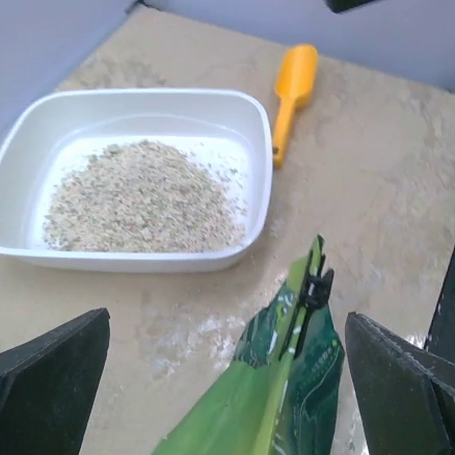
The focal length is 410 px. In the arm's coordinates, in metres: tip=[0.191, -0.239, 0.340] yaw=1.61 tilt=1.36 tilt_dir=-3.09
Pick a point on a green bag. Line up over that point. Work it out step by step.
Green bag: pixel (255, 440)
Spot straight below the gripper: (260, 427)
Gap right in the image ≈ 0.004 m
Gap up in the image ≈ -0.030 m
Image right, in the arm's axes = (cos(yaw), sin(yaw)) = (cos(1.61), sin(1.61)) = (-0.039, 0.999)
Image up, in the arm's axes = (-sin(yaw), cos(yaw)) = (-0.999, -0.039)
Move = gap right × image right + gap up × image up = 0.004 × (-0.039, 0.999) + (-0.030) × (-0.999, -0.039) = (0.030, 0.005) m
Goal = tip + move = (0.191, -0.239) + (0.030, 0.005) = (0.221, -0.234) m
Length of the move = √(0.030² + 0.005²) = 0.030 m
Lined up before moving (within 0.02 m)? 0.030 ≥ 0.02, so no
